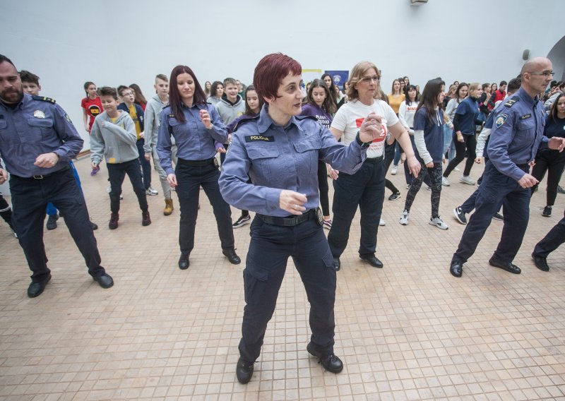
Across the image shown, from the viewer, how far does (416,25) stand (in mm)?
10922

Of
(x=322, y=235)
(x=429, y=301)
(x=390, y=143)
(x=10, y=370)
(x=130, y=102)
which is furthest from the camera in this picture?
(x=130, y=102)

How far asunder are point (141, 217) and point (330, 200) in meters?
3.07

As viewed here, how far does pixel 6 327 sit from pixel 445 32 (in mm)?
13897

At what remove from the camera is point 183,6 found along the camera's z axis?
9.84 metres

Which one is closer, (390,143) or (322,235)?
(322,235)

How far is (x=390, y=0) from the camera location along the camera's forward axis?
10547mm

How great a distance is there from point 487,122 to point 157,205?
4998 mm

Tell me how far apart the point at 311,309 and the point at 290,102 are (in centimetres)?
125

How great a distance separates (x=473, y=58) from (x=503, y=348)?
12.6m

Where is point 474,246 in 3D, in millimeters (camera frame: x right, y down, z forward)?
(1910, 461, 3018)

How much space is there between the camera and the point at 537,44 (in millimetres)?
11477

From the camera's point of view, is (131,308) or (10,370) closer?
(10,370)

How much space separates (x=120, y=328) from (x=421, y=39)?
42.0 feet

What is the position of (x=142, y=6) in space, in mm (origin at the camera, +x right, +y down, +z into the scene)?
(-4468, -6178, 9656)

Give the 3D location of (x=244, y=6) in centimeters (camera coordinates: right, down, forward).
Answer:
(-126, -647, 1011)

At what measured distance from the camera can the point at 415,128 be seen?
12.2 feet

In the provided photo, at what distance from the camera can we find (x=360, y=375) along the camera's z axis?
202 cm

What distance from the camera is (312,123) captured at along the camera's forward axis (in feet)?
5.88

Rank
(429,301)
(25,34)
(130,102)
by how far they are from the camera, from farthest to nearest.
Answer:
(25,34) > (130,102) > (429,301)

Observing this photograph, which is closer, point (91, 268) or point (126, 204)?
point (91, 268)

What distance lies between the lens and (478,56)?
1147 centimetres

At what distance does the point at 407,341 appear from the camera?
227cm
